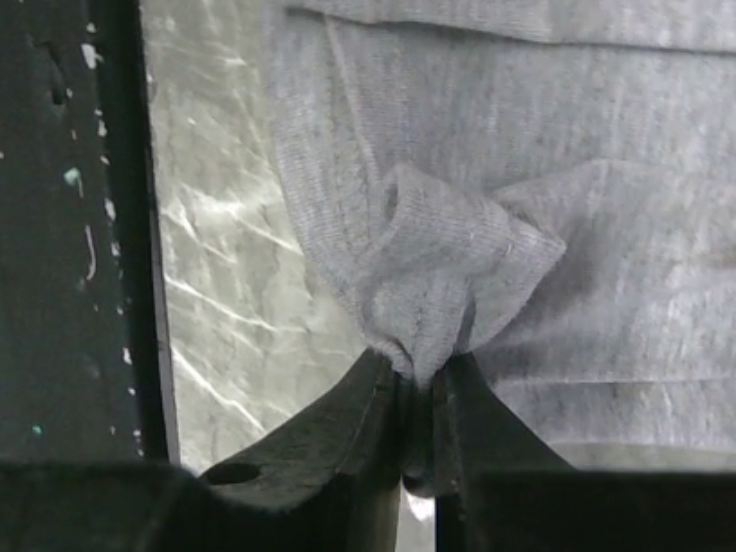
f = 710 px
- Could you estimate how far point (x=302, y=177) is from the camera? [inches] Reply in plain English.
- Roughly 5.9 inches.
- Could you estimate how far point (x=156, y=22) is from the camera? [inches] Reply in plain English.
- Roughly 6.7 inches.
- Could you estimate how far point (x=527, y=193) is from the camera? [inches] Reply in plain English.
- Roughly 5.4 inches.
